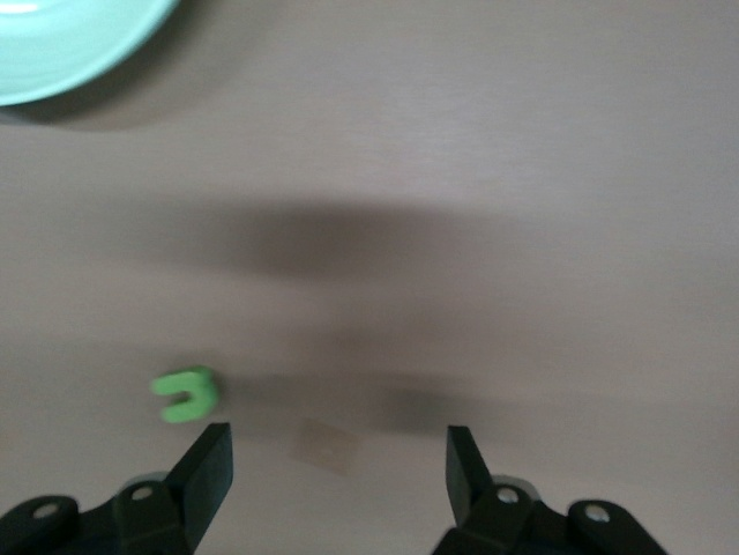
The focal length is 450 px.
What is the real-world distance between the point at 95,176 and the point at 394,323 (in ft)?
0.487

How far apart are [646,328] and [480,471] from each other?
0.404 ft

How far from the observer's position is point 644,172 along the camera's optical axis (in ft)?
0.606

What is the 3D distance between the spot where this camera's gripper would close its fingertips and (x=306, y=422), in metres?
0.056

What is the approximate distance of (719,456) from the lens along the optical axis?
208 mm

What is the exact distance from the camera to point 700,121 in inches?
7.08

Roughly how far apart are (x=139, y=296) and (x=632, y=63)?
0.234 meters

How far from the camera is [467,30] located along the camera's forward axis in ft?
0.582

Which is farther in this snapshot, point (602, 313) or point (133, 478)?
point (133, 478)

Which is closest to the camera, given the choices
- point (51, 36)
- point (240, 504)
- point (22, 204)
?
point (51, 36)

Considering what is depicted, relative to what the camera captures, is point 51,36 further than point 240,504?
No

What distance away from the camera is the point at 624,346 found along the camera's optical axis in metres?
0.200

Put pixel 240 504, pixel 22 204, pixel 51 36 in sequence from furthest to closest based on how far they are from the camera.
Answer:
pixel 240 504, pixel 22 204, pixel 51 36

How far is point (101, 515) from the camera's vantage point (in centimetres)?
10.9

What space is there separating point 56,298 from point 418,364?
0.174 metres

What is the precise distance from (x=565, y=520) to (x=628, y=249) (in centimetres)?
12.8

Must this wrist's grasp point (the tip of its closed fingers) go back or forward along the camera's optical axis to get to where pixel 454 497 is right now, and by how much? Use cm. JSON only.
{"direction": "back", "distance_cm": 2.7}

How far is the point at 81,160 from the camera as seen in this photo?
19.6 cm

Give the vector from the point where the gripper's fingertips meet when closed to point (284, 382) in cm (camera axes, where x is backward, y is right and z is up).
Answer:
(-4.8, -3.1, 1.1)

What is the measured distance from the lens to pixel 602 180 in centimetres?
18.6

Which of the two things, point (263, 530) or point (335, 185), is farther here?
point (263, 530)

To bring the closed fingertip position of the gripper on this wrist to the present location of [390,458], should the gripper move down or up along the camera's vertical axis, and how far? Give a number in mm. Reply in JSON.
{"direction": "down", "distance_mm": 27}

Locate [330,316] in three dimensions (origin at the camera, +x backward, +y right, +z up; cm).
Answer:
(-20.4, -1.9, -1.7)

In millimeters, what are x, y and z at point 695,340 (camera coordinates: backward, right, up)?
(-198, 144, -27)

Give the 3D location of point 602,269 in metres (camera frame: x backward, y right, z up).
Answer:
(-0.194, 0.100, 0.004)

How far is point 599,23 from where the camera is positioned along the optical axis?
17.4 centimetres

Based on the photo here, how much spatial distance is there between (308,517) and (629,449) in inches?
6.30
